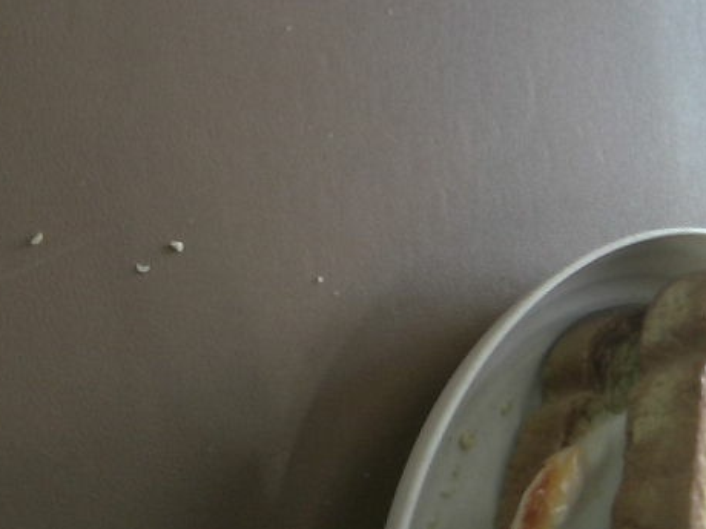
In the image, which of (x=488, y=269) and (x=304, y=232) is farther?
(x=488, y=269)

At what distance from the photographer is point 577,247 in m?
0.21

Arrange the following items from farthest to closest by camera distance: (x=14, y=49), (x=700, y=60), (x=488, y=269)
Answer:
(x=700, y=60), (x=488, y=269), (x=14, y=49)

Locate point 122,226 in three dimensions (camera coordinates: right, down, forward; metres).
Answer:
(-0.049, -0.008, 0.152)

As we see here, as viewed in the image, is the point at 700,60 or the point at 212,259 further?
the point at 700,60

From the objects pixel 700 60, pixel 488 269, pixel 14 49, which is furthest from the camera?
pixel 700 60

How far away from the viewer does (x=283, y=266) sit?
168 mm

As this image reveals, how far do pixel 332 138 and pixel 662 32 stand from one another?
12.9 cm

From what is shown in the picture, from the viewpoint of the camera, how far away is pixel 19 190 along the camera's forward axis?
143 mm

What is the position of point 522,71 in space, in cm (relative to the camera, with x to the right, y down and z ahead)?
(4.9, -5.6, 20.5)

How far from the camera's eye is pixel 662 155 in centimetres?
22.9

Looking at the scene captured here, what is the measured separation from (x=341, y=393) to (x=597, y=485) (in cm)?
6.2

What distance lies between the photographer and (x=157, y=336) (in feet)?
0.51

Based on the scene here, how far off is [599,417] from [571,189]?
70 mm

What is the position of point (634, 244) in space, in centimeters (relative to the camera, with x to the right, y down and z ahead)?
(7.8, -0.6, 19.7)

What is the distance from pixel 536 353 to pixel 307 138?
0.08 meters

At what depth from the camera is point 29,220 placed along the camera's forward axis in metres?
0.14

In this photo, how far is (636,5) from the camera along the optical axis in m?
0.23

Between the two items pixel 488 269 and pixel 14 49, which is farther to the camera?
pixel 488 269

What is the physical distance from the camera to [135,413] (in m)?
0.15

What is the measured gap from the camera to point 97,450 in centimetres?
14.7

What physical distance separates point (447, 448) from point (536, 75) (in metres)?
0.11

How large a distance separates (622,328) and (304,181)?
89mm
